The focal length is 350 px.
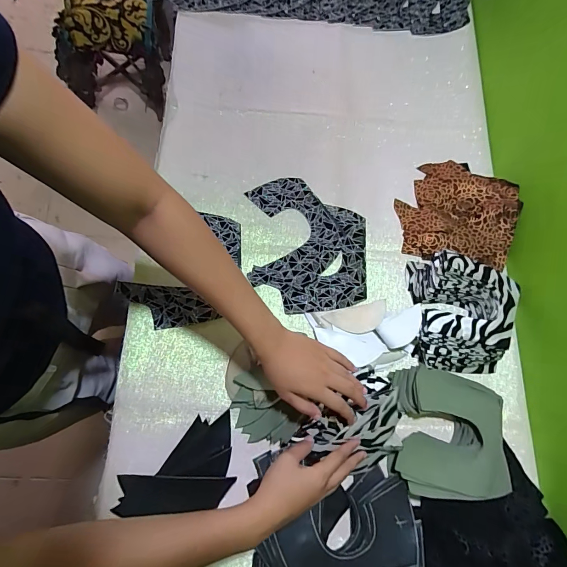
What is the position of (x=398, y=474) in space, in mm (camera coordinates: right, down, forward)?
(155, 257, 473)

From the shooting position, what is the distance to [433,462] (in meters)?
0.477

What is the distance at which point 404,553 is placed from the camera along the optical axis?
44.0 cm

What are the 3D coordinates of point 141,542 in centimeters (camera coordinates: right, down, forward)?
(-12.8, 23.3, 31.8)

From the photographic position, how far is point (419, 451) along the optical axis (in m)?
0.486

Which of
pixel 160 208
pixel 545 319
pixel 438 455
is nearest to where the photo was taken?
pixel 160 208

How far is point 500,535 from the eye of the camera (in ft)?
1.479

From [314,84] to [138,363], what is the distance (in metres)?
0.598

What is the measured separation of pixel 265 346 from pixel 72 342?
0.882 ft

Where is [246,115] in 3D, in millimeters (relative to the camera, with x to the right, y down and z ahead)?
(-68, -306, 642)

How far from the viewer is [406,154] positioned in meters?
0.642

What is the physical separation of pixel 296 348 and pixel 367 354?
14.5 cm

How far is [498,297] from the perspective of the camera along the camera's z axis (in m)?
0.543

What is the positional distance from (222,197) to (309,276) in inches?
7.73

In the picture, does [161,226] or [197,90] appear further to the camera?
[197,90]

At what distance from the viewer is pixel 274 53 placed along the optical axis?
27.58 inches

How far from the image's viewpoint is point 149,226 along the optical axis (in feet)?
1.073

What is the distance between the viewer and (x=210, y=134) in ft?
2.093

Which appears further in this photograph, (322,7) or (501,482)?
(322,7)

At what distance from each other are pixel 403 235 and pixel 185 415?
1.460 ft

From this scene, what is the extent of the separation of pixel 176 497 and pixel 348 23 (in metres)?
0.886

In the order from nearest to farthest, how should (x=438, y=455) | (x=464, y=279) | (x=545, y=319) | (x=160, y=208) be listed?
(x=160, y=208) → (x=438, y=455) → (x=464, y=279) → (x=545, y=319)
